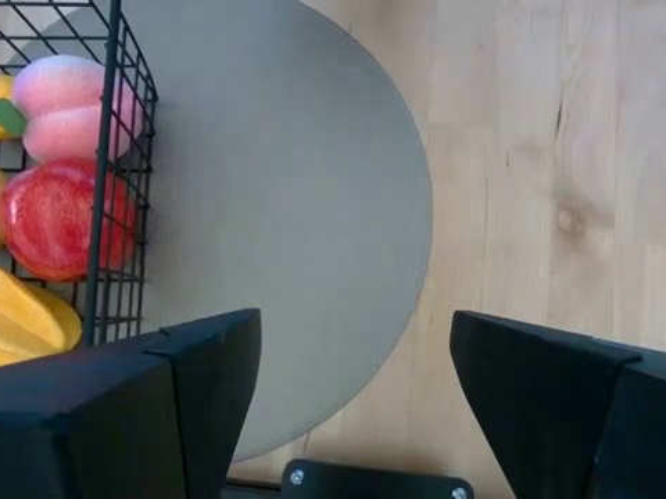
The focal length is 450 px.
- So how much further back is the spot at 403,319 than the spot at 544,392, then (metres)? Tell me briefly.
- Close to 0.26 metres.
- So how much further back is the spot at 565,110 than the spot at 576,391, then (metres)? Tell me briefly.
- Close to 0.28 metres.
- does the camera sit more than 0.1 metres from the spot at 644,214
- yes
- What's the distance from my viewpoint to the spot at 650,309 (metres)? Tell me briefly.
- Roughly 0.33 metres.
- Using depth, how far is the spot at 544,392 from the spot at 565,110 (metres)? Tell me briefly.
- 0.34 metres
- Can you tell how far the spot at 297,239 is from the camera (metres)? Answer in a sentence.
- That's 0.34 metres.
- Estimate the real-world distance between the spot at 644,214 and the spot at 403,319. Use metres. Tell me briefly.
- Around 0.20 metres, point to point.
